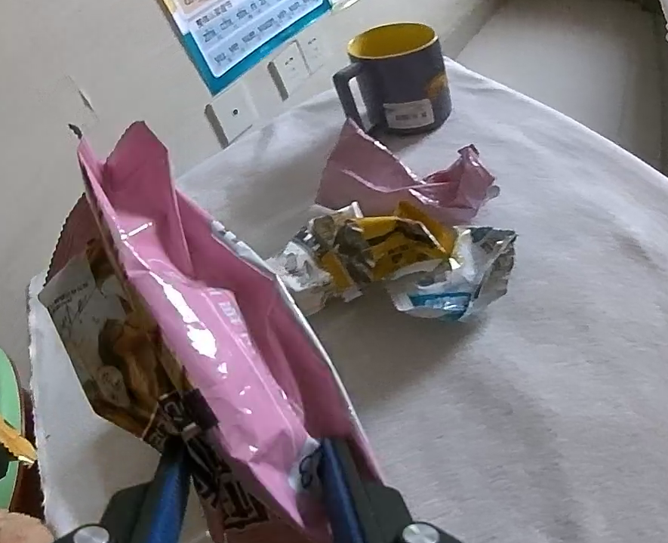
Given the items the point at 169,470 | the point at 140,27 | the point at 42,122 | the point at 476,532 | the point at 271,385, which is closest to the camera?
the point at 169,470

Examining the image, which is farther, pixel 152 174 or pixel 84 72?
pixel 84 72

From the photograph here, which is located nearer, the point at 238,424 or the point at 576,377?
the point at 238,424

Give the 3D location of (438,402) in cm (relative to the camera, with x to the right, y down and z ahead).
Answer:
(5.9, 7.0, 24.4)

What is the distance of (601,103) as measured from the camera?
114.8 cm

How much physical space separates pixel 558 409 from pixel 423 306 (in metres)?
0.095

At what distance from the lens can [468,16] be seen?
148.8 cm

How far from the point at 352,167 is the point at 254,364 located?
251mm

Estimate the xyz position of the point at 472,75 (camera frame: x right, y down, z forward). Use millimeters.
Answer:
(157, -215, 463)

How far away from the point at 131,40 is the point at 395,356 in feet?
1.990

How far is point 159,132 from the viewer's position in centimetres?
67.6

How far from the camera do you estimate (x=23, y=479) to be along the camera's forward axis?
0.269 metres

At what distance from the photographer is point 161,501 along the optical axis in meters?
0.080

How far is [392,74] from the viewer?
1.207ft

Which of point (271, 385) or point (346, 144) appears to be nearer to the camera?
point (271, 385)

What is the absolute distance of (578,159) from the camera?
1.127ft

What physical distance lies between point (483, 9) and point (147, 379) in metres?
1.962

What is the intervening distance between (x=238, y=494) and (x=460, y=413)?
0.545 feet

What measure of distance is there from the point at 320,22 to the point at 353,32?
0.125m

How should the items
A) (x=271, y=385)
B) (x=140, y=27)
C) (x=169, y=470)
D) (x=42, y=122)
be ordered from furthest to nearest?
1. (x=140, y=27)
2. (x=42, y=122)
3. (x=271, y=385)
4. (x=169, y=470)

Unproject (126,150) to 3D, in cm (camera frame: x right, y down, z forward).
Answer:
(-5.7, -3.6, 12.0)

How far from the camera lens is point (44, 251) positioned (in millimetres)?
564

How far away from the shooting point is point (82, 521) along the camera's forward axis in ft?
0.765
